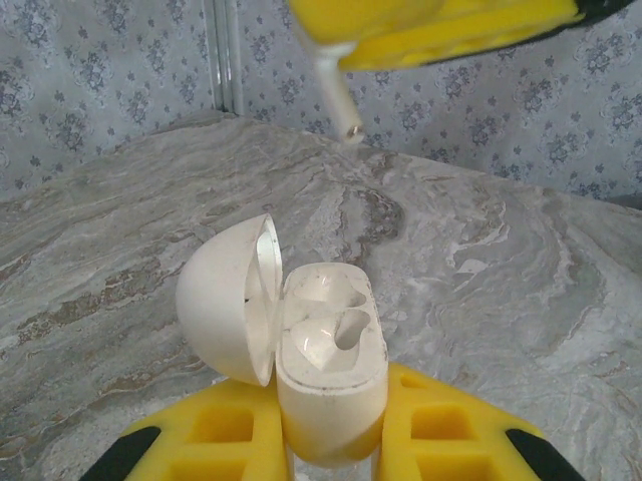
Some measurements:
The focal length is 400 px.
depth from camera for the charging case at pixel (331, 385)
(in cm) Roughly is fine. 6 cm
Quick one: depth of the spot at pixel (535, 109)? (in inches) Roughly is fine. 22 in
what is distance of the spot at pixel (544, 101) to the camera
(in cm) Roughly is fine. 56 cm
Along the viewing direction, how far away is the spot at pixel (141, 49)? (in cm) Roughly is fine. 58 cm
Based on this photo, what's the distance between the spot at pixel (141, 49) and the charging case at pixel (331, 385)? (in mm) 664 mm
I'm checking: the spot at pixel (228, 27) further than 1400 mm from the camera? no
